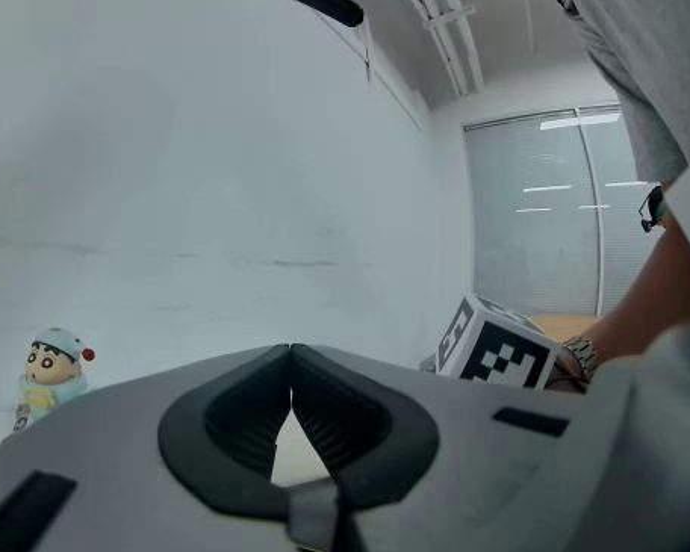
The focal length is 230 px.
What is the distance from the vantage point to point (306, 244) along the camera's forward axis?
0.672 metres

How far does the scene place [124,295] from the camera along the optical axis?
0.972 ft

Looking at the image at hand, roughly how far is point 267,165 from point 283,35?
0.508m

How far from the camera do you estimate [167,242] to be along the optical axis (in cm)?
35.1

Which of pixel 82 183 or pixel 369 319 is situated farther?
pixel 369 319

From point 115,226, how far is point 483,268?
2231 millimetres

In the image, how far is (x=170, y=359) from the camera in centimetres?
38.0

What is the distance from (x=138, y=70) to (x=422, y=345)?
6.757 feet

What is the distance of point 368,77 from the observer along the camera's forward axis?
0.934 meters

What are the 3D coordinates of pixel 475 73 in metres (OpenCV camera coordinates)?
(1.265, -1.666, 1.477)

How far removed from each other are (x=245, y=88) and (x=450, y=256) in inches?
75.58

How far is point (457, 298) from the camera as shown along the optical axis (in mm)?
1948

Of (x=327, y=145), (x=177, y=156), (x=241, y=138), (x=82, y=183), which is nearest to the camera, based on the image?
(x=82, y=183)

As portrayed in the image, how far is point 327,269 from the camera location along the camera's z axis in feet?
2.507

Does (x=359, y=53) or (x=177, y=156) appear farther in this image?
(x=359, y=53)

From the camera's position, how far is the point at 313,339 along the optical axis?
29.03 inches

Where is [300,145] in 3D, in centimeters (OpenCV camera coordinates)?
(-12.3, -39.3, 61.0)
